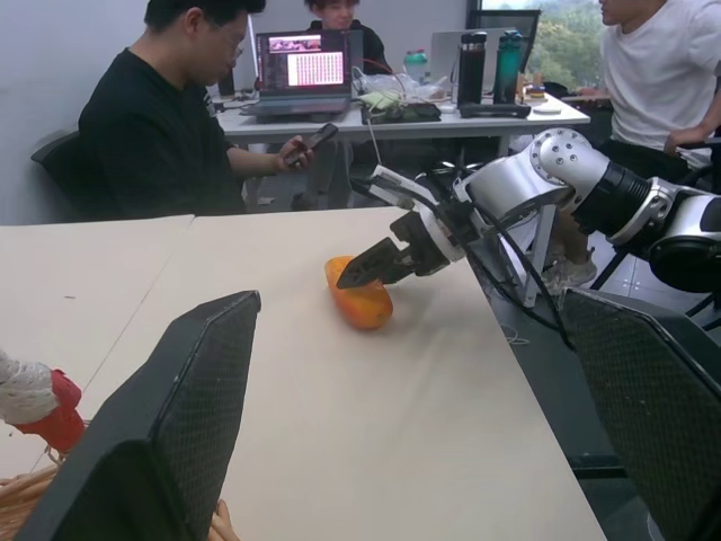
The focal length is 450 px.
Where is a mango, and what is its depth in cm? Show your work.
Location: (363, 304)
Edge pixels: (334, 304), (379, 282)
Span in pixels = sqrt((379 - 334)^2 + (304 - 282)^2) = 50 px
Actual span: about 5.3 cm
Distance = focal length * actual span / span in pixels = 450 * 5.3 / 50 = 47.7 cm
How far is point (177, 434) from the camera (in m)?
0.061
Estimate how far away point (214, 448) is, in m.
0.072
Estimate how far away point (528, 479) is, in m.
0.322
